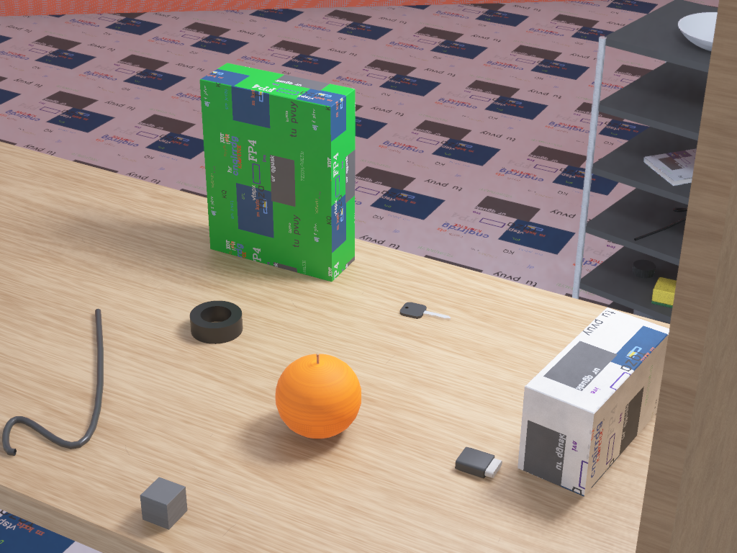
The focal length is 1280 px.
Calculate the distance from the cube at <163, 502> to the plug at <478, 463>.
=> Approximately 0.3 m.
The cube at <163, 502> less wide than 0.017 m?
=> No
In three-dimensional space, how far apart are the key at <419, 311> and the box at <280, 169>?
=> Best guess: 0.2 m.
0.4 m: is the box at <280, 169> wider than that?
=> No
